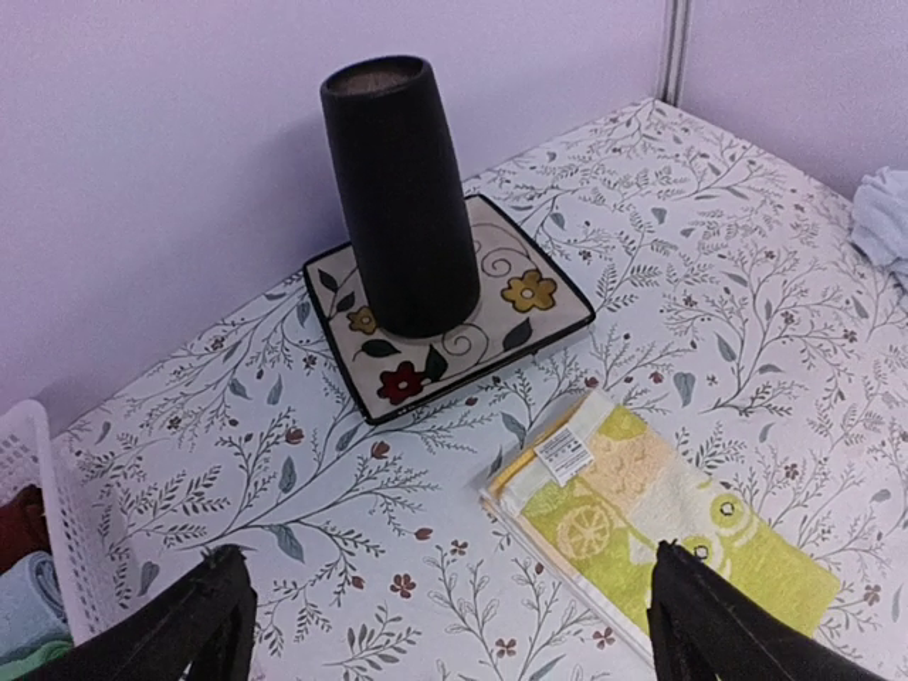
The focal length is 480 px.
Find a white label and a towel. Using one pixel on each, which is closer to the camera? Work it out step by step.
White label: pixel (562, 453), depth ≈ 31.7 cm
Towel: pixel (598, 528), depth ≈ 28.7 cm
Depths: 28.7 < 31.7
Closer to the camera: towel
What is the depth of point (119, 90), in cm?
27.5
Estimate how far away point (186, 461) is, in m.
0.363
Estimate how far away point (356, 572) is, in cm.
29.9
